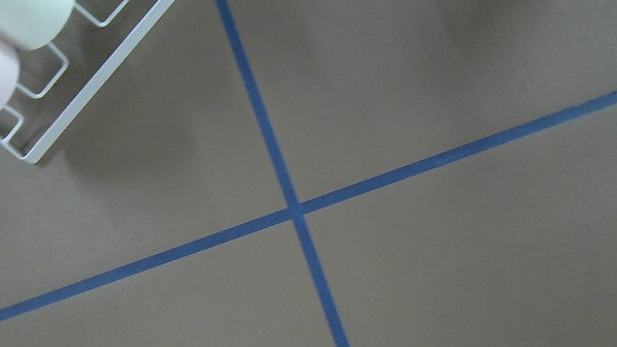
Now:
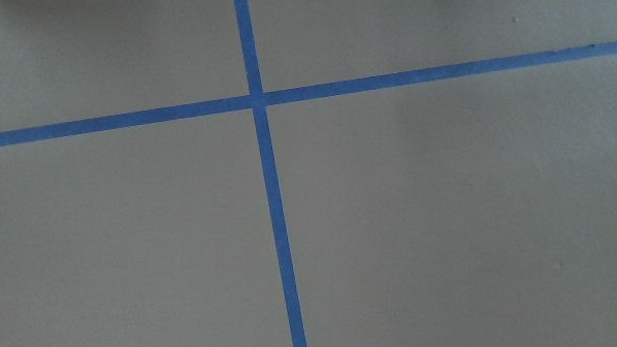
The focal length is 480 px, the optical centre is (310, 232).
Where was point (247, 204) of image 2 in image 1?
[300, 308]
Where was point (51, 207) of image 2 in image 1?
[132, 337]
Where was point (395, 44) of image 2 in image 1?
[414, 135]
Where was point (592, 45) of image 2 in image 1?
[614, 93]
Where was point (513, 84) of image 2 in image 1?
[538, 146]
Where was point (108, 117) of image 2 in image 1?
[171, 250]
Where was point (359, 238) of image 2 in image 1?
[413, 323]
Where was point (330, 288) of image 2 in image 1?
out of view
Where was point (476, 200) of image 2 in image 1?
[525, 267]
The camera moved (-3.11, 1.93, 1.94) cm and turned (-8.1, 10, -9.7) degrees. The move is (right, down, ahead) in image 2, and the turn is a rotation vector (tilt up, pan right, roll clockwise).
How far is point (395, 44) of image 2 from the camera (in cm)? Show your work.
Same point in image 1: (414, 135)
Lens distortion: small
Corrected for the turn = (414, 135) rotated by (8.1, -10, 9.7) degrees = (352, 78)
Shift in x = 352 - 395 = -43 px
Pixels from centre = 352 - 310 = 42 px
Depth = (focal length · move right - pixels from centre · move ahead) / shift = (480 · (-3.11) - 42 · 1.94) / (-43) = (-1492.8 - 81.48) / (-43) = -1574.28 / (-43) = 36.6 cm
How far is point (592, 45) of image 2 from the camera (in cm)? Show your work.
Same point in image 1: (614, 93)
Lens distortion: small
Corrected for the turn = (614, 93) rotated by (8.1, -10, 9.7) degrees = (540, 78)
Shift in x = 540 - 592 = -52 px
Pixels from centre = 540 - 310 = 230 px
Depth = (focal length · move right - pixels from centre · move ahead) / shift = (480 · (-3.11) - 230 · 1.94) / (-52) = (-1492.8 - 446.2) / (-52) = -1939 / (-52) = 37.3 cm
